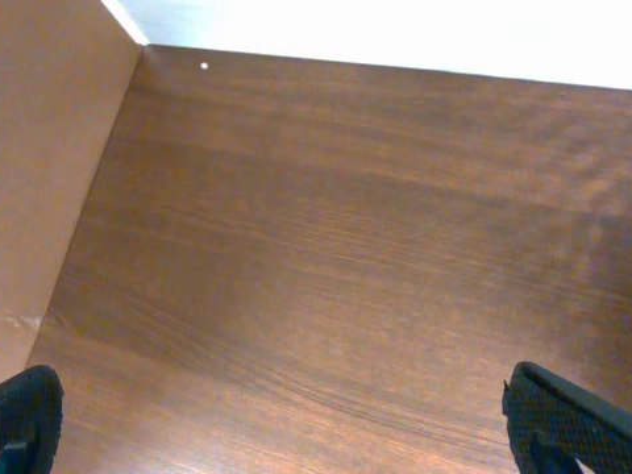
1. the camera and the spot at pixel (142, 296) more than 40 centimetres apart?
yes
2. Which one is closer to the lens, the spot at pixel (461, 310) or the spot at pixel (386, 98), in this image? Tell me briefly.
That's the spot at pixel (461, 310).
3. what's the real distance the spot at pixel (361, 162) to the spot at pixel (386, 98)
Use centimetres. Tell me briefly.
About 9.2 centimetres, straight-line.
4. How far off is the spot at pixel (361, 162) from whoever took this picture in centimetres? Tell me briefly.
About 52.6 centimetres.
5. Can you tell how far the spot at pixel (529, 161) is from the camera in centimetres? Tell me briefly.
I'd say 49.1 centimetres.
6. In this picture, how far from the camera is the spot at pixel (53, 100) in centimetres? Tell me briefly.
50.3 centimetres or so.
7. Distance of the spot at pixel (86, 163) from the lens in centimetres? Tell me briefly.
Estimated at 57.1 centimetres.
